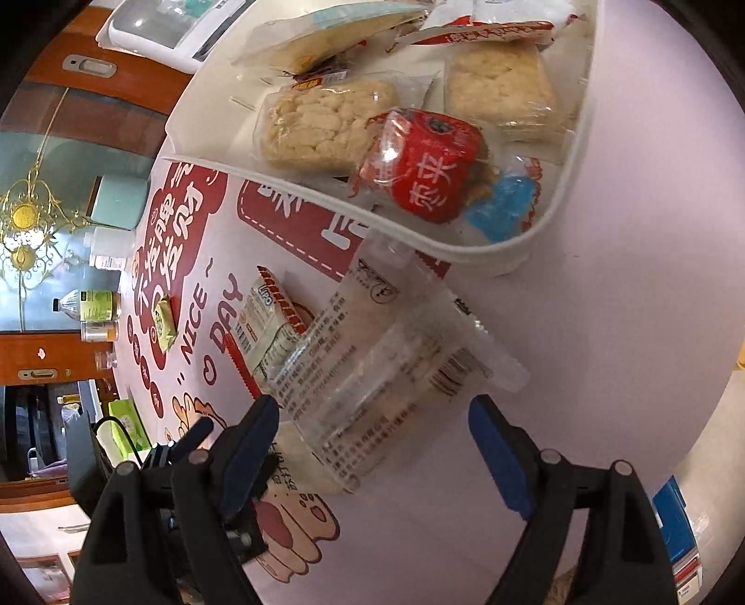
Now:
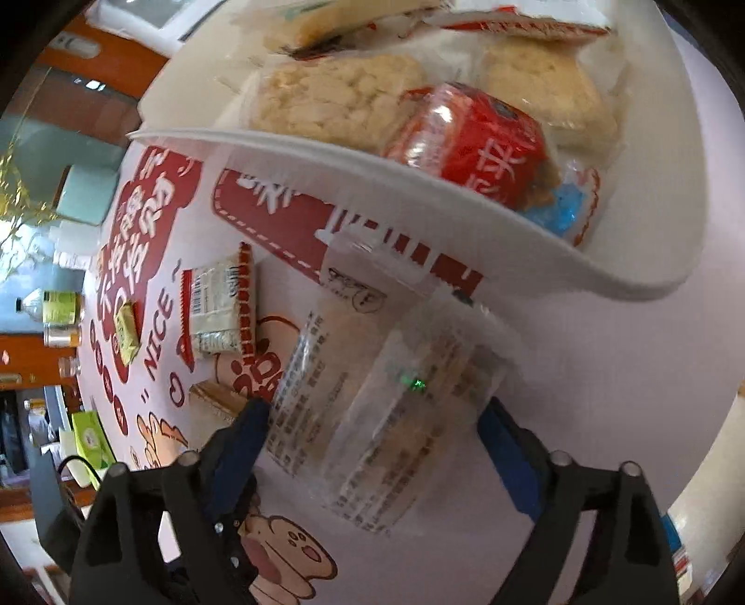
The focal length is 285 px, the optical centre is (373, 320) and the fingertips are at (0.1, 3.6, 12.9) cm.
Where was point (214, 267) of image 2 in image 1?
[242, 263]
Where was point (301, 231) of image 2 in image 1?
[309, 232]
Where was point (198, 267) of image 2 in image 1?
[228, 264]
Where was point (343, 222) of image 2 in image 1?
[342, 224]
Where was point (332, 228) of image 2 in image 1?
[334, 228]
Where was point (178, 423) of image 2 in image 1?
[210, 399]
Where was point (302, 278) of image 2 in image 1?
[313, 271]
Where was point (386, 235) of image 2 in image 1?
[375, 234]
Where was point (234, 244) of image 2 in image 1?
[258, 244]
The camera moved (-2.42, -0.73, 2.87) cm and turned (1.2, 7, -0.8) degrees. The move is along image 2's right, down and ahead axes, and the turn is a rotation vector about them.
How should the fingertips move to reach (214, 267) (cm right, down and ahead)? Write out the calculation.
In image 1: (242, 263)
Lens distortion: too large to triangulate
Estimated depth ≈ 15.6 cm
Right of the camera ≈ -9.9 cm
Down from the camera ≈ -3.3 cm
From the fingertips = (right, down, depth) − fingertips = (-9.9, -3.3, 15.6) − (0.1, 3.6, 12.9) = (-10.0, -6.9, 2.7) cm
Between the fingers? no
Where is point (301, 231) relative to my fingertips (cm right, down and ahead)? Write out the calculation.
In image 1: (309, 232)
Lens distortion: small
Corrected for the turn = (309, 232) rotated by (-1.2, -7, 0.8) degrees = (273, 234)
Shift in x = 273 − 301 = -28 px
Pixels from centre = 273 − 373 = -100 px
Depth = (focal length × move right − pixels from centre × move ahead) ÷ shift = (285 × (-2.42) − (-100) × 2.87) ÷ (-28) = (-689.7 − (-287)) ÷ (-28) = -402.7 ÷ (-28) = 14.4 cm
Right of the camera ≈ -3.9 cm
Down from the camera ≈ -4.7 cm
From the fingertips = (right, down, depth) − fingertips = (-3.9, -4.7, 14.4) − (0.1, 3.6, 12.9) = (-4.0, -8.3, 1.5) cm
Between the fingers? no
